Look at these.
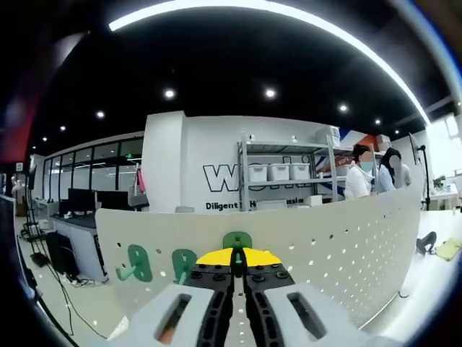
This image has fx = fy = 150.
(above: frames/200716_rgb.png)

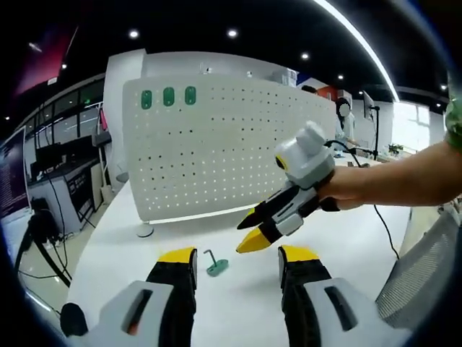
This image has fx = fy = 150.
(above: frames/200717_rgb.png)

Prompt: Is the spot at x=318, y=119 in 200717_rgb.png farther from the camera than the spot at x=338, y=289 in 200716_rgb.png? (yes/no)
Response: yes

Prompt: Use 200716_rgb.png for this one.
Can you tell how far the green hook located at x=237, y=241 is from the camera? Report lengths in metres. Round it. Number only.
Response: 0.12

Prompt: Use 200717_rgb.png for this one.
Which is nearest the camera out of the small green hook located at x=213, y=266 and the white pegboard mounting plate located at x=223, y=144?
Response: small green hook

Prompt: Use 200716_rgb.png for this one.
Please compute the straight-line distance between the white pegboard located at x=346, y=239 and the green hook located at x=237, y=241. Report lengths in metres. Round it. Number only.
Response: 0.14

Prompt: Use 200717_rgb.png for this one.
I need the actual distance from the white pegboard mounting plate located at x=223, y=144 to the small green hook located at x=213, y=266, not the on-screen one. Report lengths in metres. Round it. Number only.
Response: 0.27

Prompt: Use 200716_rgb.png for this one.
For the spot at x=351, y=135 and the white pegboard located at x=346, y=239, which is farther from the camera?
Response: spot at x=351, y=135

